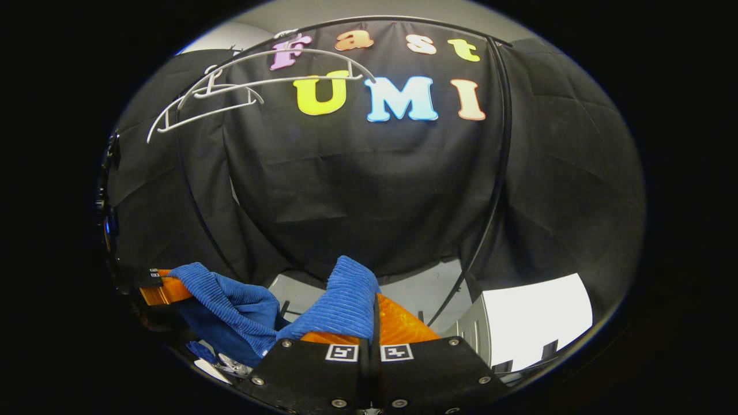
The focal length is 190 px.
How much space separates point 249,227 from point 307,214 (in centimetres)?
55.0

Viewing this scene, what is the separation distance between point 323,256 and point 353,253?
0.227m

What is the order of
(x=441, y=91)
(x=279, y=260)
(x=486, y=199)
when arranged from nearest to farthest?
(x=441, y=91) → (x=486, y=199) → (x=279, y=260)

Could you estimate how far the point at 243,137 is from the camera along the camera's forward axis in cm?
84.3

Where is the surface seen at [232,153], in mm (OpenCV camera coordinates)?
(-878, -426, 875)

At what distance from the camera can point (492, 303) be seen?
0.377 m

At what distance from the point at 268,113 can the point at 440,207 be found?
47.20 inches

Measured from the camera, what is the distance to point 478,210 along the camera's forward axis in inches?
41.39

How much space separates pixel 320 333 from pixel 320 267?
136.1 cm

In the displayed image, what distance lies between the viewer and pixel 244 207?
3.544ft

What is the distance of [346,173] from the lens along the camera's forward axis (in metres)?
0.964

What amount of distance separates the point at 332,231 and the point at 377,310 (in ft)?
3.491

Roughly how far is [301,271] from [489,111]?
1.906 m

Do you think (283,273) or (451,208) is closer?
(451,208)

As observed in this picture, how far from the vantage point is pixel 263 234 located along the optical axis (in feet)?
4.162

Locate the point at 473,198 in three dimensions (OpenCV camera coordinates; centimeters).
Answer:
(64.6, -9.5, 103.1)

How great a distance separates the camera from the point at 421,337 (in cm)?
7.4

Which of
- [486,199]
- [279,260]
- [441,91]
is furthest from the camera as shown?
[279,260]

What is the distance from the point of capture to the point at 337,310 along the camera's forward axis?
96mm

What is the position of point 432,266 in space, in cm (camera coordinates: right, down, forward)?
(48.5, 48.7, 133.3)

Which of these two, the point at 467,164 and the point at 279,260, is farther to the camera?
the point at 279,260

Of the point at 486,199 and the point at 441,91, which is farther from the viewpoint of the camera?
the point at 486,199

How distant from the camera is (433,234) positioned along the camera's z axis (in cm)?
115.0
